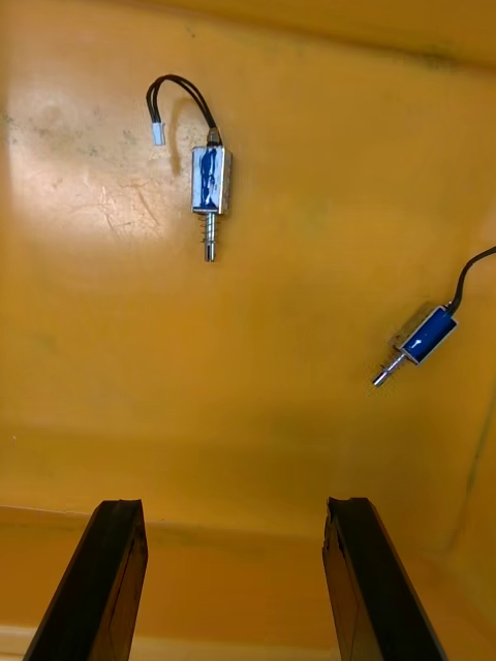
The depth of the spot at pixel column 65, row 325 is 21 centimetres.
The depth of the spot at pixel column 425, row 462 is 23 centimetres.
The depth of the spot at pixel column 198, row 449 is 23 centimetres.
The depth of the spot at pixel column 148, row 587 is 20 centimetres.
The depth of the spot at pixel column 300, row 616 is 19 centimetres.
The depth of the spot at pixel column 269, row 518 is 24 centimetres.
